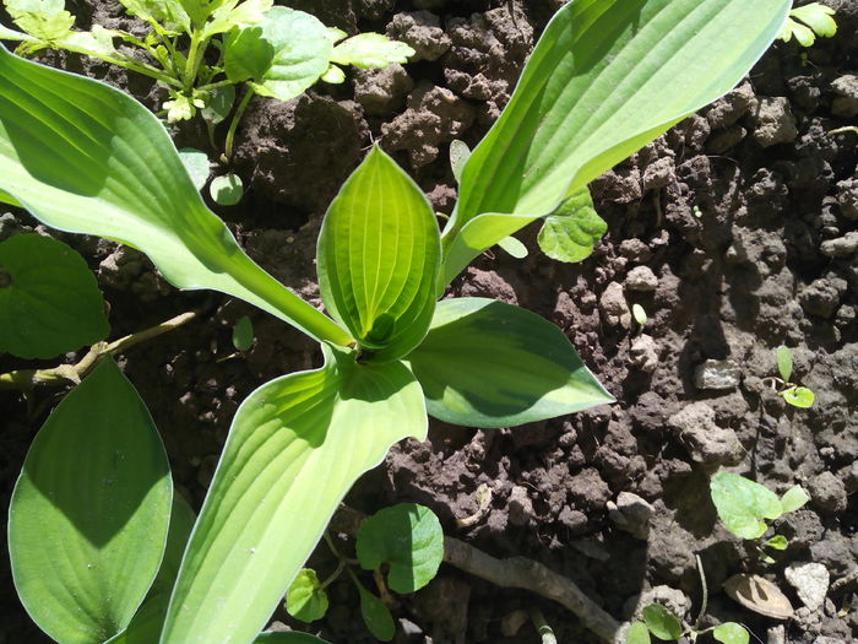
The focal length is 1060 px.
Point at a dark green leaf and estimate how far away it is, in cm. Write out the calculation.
Location: (499, 367)
Endpoints: (416, 350), (612, 396)
Apparent size = sqrt((612 - 416)^2 + (396 - 350)^2) = 201 px
Real size ≈ 7.4 cm
Depth = focal length * real size / apparent size = 1060 * 7.4 / 201 = 39.0 cm
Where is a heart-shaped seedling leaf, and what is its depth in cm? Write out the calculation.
Location: (402, 545)
Endpoints: (370, 517), (435, 573)
Apparent size = sqrt((435 - 370)^2 + (573 - 517)^2) = 86 px
Real size ≈ 3.3 cm
Depth = focal length * real size / apparent size = 1060 * 3.3 / 86 = 40.7 cm
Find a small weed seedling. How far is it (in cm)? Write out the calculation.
Location: (376, 553)
Endpoints: (297, 618), (440, 524)
Apparent size = sqrt((440 - 297)^2 + (618 - 524)^2) = 171 px
Real size ≈ 6.6 cm
Depth = focal length * real size / apparent size = 1060 * 6.6 / 171 = 40.9 cm
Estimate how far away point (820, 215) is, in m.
0.529
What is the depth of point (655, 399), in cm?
49.4
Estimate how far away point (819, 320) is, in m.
0.524
